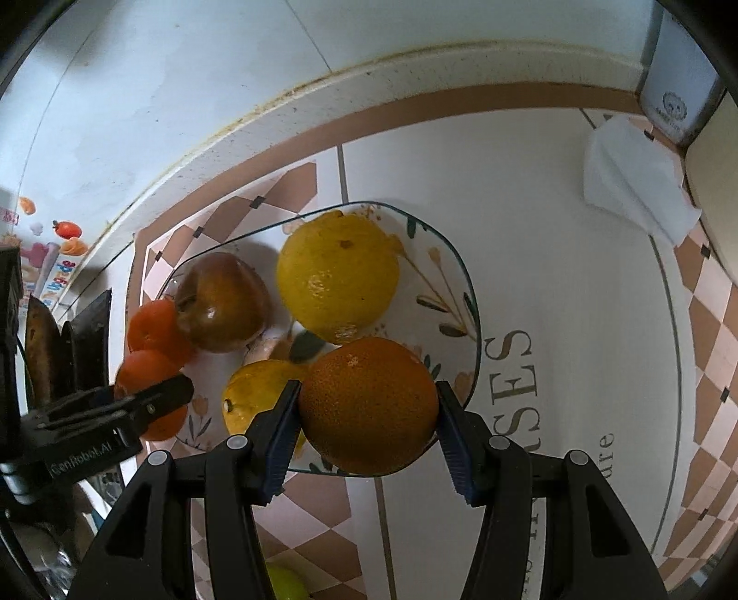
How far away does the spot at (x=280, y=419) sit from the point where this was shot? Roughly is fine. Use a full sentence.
In camera coordinates, the spot at (x=280, y=419) has a depth of 0.08 m.
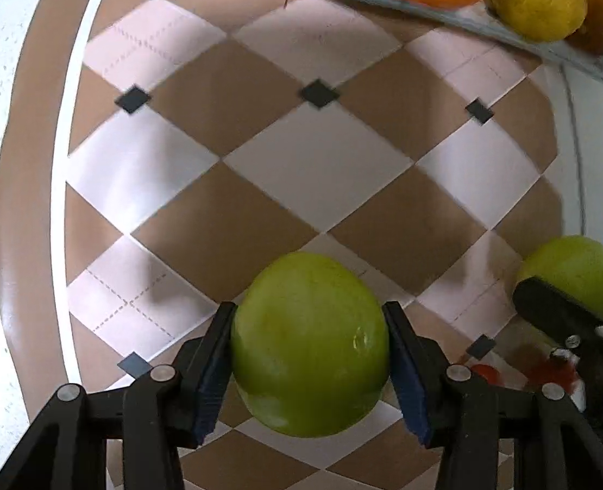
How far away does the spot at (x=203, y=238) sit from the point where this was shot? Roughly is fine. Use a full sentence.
In camera coordinates, the spot at (x=203, y=238) has a depth of 0.14 m.
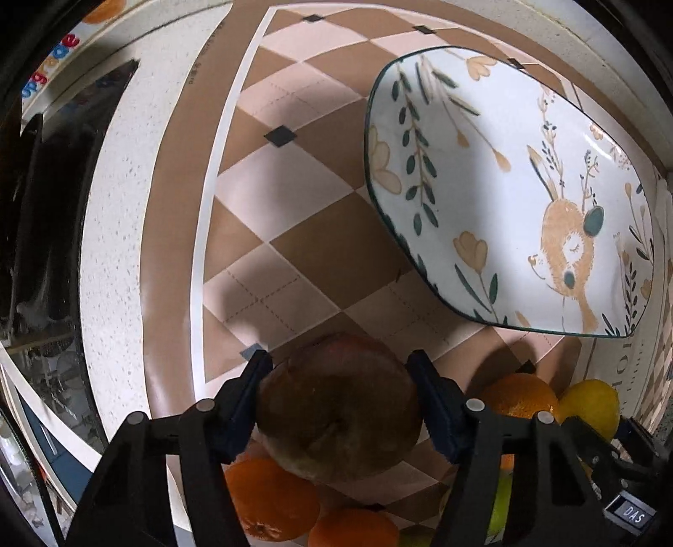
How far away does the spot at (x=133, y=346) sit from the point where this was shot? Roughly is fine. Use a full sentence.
In camera coordinates, the spot at (x=133, y=346) has a depth of 0.12 m.
